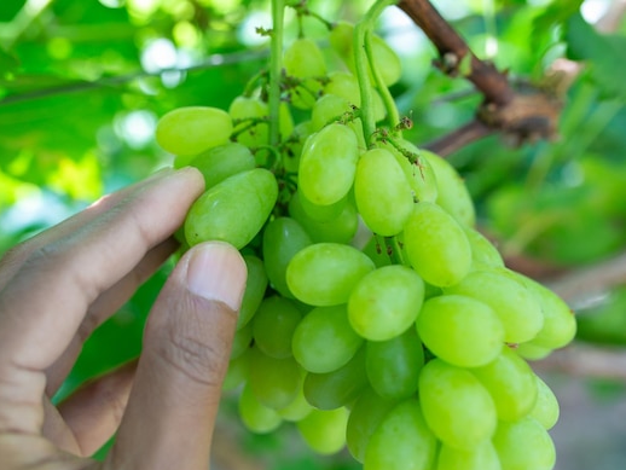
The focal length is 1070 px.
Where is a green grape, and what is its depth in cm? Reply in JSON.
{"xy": [504, 302], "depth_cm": 25.9}
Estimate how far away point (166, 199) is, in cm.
28.5
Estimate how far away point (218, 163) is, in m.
0.295
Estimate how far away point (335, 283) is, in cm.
26.3
